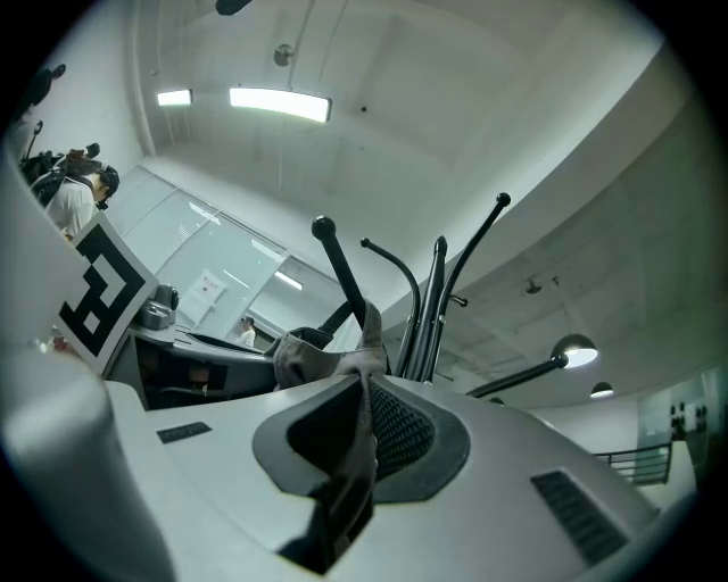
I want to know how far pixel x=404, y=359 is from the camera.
Pixel x=404, y=359 appears at a camera distance of 0.7ft.
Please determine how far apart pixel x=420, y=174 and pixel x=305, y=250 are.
Pixel x=305, y=250 lies at a distance from pixel x=420, y=174 of about 5.1ft.
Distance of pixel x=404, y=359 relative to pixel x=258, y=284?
The vector from pixel x=258, y=284 to pixel x=404, y=359 has a length of 5.5ft.
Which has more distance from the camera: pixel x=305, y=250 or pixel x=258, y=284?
Of the pair pixel x=258, y=284 and pixel x=305, y=250, the one farther out is pixel x=305, y=250.
